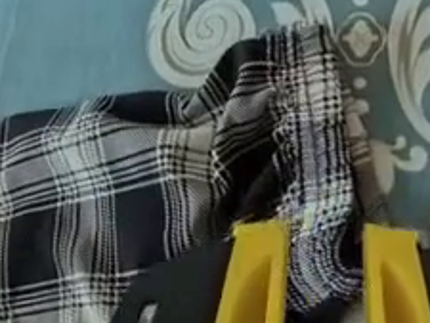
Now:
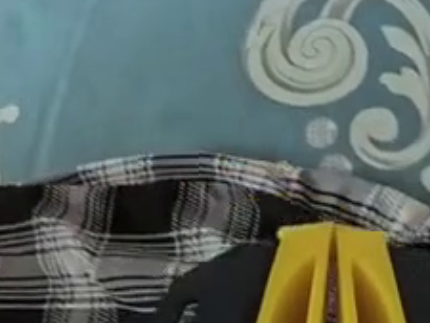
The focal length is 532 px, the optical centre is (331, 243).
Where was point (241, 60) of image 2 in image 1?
[144, 42]
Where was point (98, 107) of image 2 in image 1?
[25, 94]
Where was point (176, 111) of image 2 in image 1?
[88, 95]
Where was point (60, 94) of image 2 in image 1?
out of view
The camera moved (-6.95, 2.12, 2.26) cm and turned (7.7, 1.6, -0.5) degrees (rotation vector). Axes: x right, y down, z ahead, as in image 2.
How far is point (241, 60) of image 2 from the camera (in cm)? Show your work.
Same point in image 1: (144, 42)
Lens distortion: too large to triangulate
Depth ≈ 28.1 cm
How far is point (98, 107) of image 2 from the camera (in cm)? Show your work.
Same point in image 1: (25, 94)
Lens distortion: too large to triangulate
Depth ≈ 28.0 cm
